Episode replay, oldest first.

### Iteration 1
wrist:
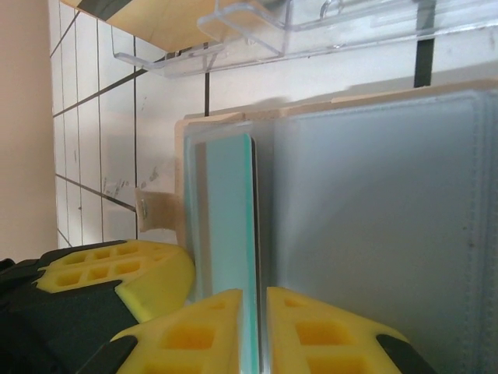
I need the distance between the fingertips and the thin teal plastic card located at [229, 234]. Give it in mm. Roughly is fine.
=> About 36 mm from the thin teal plastic card located at [229, 234].

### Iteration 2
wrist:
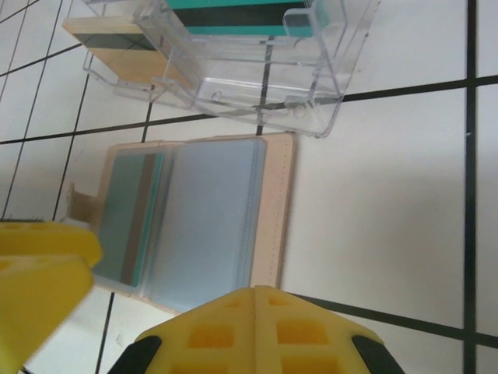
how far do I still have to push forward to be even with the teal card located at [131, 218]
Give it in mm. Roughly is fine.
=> Looks like 112 mm.

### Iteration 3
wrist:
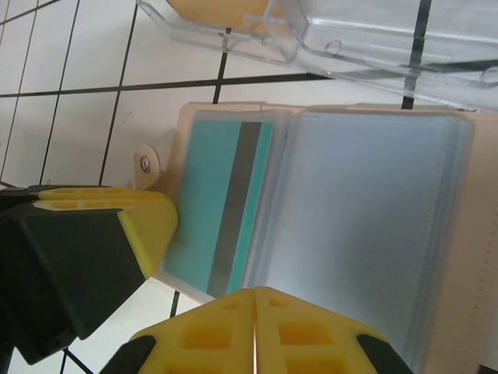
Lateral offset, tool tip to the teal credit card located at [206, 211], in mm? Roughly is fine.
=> Just about 25 mm to the left.
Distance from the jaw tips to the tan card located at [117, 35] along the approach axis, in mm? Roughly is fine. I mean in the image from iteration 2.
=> That'd be 142 mm.
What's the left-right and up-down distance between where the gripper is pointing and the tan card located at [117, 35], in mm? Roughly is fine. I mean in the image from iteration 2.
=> Adjust 84 mm to the left and 74 mm up.
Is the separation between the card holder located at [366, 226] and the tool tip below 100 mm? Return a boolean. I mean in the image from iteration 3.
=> true
